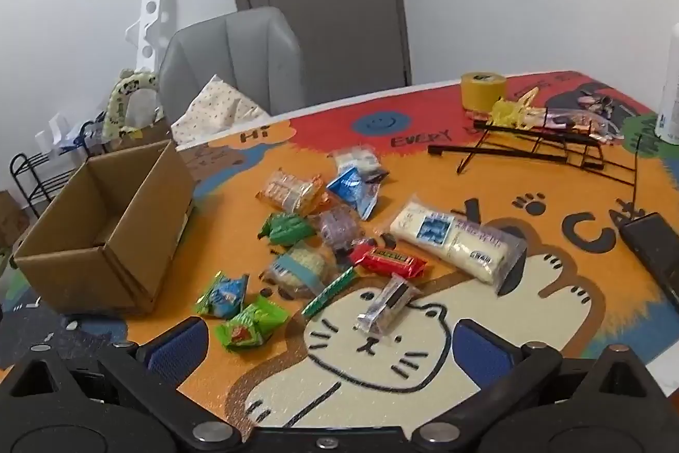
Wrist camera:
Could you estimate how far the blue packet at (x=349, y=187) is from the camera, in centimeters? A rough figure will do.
approx. 43 centimeters
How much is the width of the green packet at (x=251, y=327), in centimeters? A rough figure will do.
approx. 3 centimeters
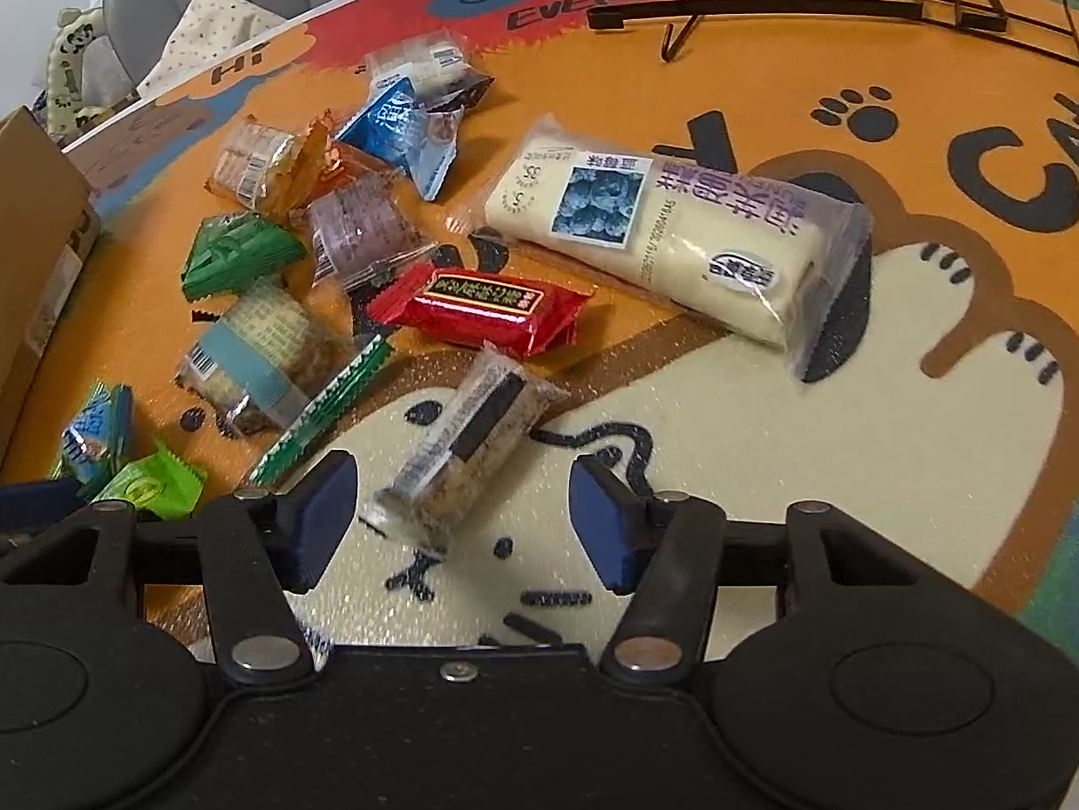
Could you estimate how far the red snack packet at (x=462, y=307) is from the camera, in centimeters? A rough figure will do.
approx. 20 centimeters
